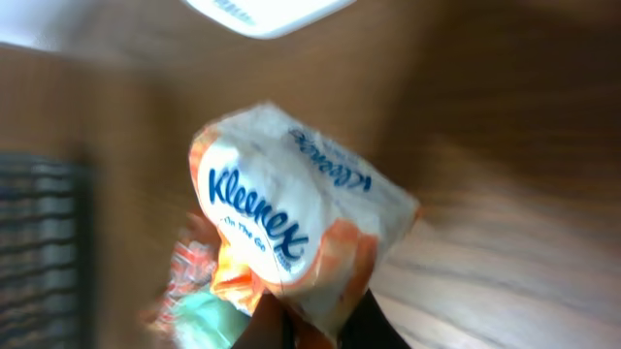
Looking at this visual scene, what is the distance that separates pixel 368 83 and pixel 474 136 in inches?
2.25

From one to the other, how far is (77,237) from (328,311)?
52.0 cm

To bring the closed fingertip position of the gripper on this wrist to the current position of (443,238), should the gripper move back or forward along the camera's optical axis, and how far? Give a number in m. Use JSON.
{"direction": "forward", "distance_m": 0.043}

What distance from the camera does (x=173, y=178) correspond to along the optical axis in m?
0.298

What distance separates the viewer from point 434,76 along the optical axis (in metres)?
0.137

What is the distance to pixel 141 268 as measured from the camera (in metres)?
0.359

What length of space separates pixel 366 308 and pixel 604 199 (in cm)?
9.6

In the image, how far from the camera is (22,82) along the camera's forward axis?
69.5 cm

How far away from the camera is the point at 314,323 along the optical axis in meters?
0.067

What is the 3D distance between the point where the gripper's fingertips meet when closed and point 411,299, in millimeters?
77

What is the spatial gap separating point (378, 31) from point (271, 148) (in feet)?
0.354

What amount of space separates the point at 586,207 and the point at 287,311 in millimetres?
108

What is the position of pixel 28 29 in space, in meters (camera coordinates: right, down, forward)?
(-0.551, -0.284, 0.616)

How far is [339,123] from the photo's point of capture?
171 millimetres

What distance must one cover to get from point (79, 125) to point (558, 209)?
1.989 feet

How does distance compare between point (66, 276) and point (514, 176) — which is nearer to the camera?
point (514, 176)

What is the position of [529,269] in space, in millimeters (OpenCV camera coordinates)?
(84, 36, 118)

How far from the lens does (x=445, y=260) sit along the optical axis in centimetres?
13.7

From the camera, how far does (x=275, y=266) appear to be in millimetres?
69

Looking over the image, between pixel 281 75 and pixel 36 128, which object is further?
pixel 36 128

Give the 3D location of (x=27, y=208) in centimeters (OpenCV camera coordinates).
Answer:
(-36.2, 4.6, 40.2)

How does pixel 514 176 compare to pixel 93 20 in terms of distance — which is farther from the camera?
pixel 93 20

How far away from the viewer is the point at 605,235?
103mm

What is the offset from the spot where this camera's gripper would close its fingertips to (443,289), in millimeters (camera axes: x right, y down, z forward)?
(61, 17, 44)

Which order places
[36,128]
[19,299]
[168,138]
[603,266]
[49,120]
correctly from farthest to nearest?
[36,128] → [49,120] → [19,299] → [168,138] → [603,266]

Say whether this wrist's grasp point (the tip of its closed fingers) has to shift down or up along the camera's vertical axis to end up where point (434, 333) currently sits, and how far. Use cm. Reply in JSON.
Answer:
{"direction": "down", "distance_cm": 3.8}

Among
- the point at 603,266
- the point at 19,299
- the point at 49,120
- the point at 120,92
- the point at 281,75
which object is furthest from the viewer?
the point at 49,120
